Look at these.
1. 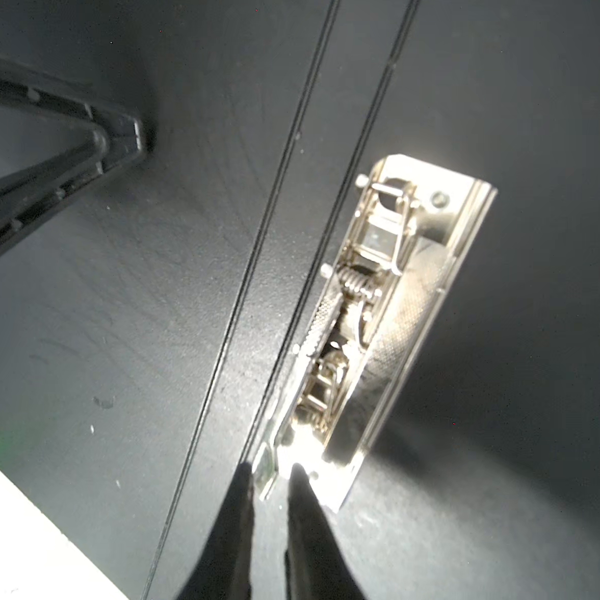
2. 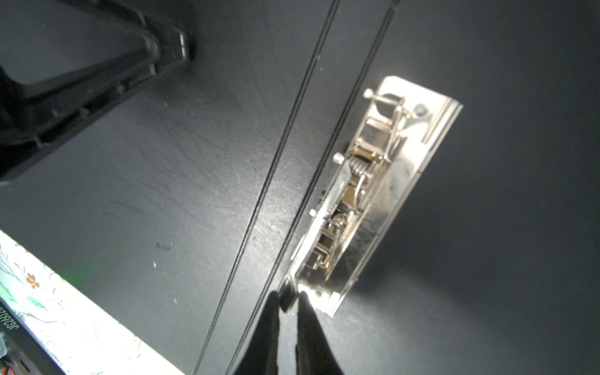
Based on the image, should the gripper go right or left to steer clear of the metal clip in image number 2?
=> left
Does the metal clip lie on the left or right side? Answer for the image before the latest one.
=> right
